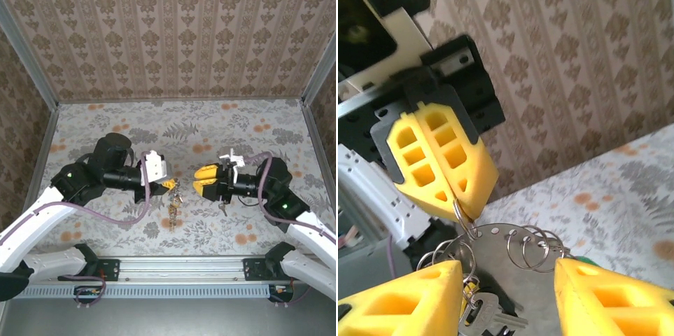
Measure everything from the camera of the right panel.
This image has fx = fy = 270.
Question: So how far away from us is the flat grey metal plate at [513, 256] in this picture? I need it in meters.
Answer: 0.139 meters

Question: Depth to the silver key at [490, 318], please. I need it in meters.
Answer: 0.146 meters

Question: Could you work out the distance between the spot at pixel [663, 294] and the flat grey metal plate at [513, 256]? I need it in meters.
Answer: 0.081 meters

Question: How much distance separates the camera from the spot at pixel [569, 20]? I need it in meters.
Answer: 0.677 meters

Question: Which one is farther, camera-wise: the spot at pixel [597, 41] or the spot at pixel [663, 294]?
Answer: the spot at pixel [597, 41]

